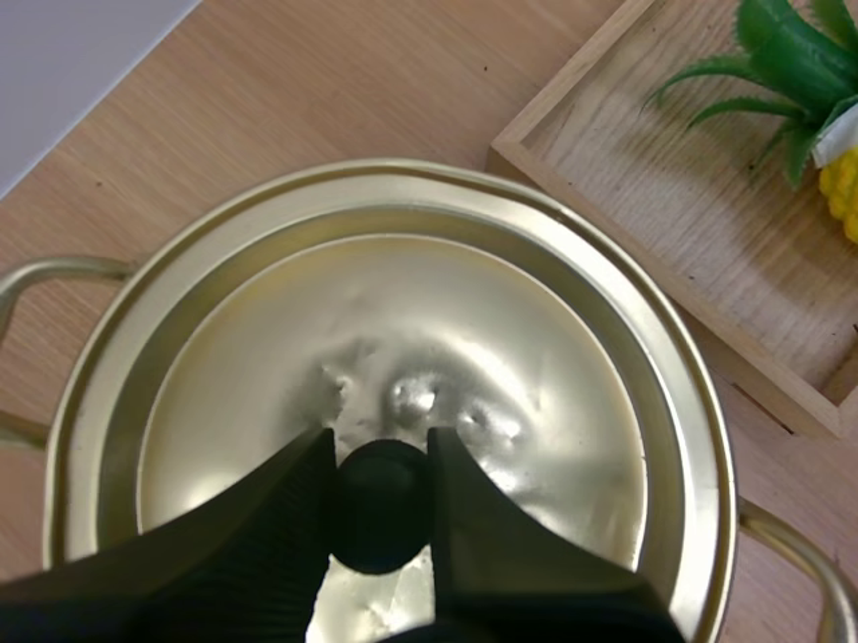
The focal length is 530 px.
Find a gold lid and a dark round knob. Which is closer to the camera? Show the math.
Gold lid: pixel (417, 335), depth ≈ 14.1 cm
Dark round knob: pixel (378, 527), depth ≈ 11.3 cm
Depths: 11.3 < 14.1
Closer to the camera: dark round knob
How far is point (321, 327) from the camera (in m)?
0.143
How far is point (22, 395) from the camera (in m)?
0.211
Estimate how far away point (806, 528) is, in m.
0.196
